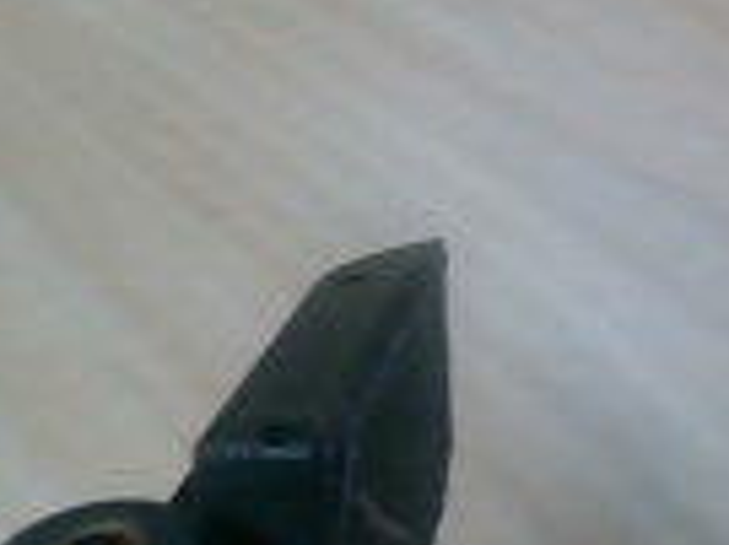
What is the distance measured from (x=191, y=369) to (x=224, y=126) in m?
0.046

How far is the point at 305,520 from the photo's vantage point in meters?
0.072

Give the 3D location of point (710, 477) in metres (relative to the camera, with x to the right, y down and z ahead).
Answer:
(0.047, 0.028, 0.154)

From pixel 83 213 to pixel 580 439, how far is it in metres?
0.090

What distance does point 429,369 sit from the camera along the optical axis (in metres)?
0.095

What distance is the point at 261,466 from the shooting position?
7.2cm

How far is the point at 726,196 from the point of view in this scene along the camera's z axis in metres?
0.176

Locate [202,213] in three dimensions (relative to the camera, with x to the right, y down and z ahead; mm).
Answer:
(-24, -9, 197)

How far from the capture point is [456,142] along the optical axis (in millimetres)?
194

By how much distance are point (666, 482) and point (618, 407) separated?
0.52 inches

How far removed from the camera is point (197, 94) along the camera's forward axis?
211 mm

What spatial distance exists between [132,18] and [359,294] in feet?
0.473

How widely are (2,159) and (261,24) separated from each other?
0.049 m

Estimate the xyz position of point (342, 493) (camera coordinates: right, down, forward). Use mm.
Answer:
(-1, 13, 73)

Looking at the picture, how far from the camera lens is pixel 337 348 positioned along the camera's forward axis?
0.085 metres

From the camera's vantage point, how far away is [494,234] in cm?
18.3

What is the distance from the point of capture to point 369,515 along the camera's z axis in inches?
3.08

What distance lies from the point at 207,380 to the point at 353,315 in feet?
0.308
